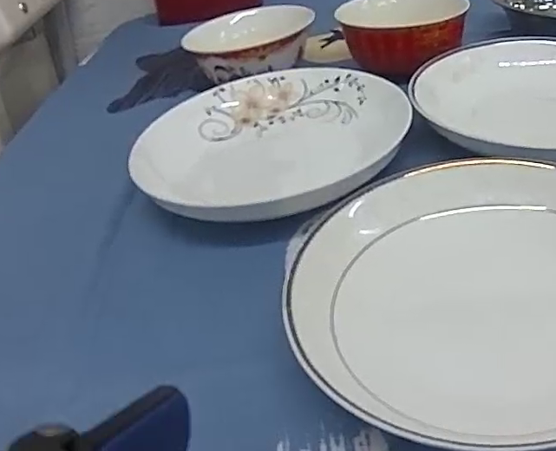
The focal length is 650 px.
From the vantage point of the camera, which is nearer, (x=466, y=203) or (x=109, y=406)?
(x=109, y=406)

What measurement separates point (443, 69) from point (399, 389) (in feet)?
0.901

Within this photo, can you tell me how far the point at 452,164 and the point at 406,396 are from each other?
13.7cm

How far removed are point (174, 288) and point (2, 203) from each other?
211mm

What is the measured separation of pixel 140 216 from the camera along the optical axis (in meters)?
0.406

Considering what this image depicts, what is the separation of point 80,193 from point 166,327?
0.582 ft

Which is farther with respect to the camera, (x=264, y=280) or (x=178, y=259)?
(x=178, y=259)

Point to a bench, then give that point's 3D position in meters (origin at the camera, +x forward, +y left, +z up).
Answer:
[33, 286], at (0.365, 0.147, -0.035)

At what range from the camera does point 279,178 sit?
40.1 cm

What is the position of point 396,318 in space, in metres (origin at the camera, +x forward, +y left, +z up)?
(0.273, -0.051, -0.040)

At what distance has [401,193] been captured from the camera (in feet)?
1.052

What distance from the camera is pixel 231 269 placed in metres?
0.342

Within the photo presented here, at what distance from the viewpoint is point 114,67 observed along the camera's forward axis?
679mm

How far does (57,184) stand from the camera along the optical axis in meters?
0.470

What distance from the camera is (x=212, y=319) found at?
1.020 ft

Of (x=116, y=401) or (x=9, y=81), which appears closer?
(x=116, y=401)

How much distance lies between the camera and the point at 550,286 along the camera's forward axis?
0.269 m

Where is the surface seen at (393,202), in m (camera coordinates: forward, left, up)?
(0.319, -0.057, 0.012)
